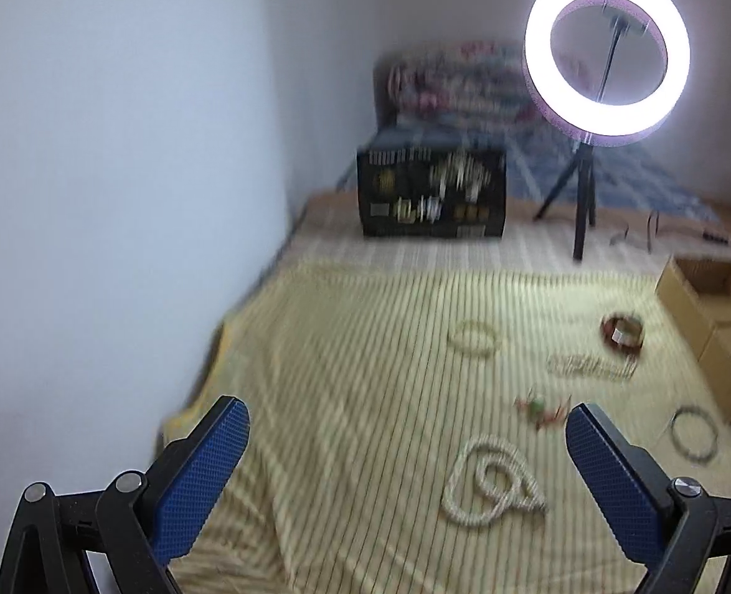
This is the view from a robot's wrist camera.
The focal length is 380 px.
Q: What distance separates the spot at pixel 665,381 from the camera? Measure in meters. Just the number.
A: 0.34
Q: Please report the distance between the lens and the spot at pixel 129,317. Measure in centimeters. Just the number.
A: 32
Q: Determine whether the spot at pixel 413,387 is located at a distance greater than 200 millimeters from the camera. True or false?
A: true
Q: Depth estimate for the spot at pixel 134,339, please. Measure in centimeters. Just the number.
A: 32
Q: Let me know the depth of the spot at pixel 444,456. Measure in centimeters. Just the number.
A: 32
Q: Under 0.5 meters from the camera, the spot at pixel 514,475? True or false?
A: true
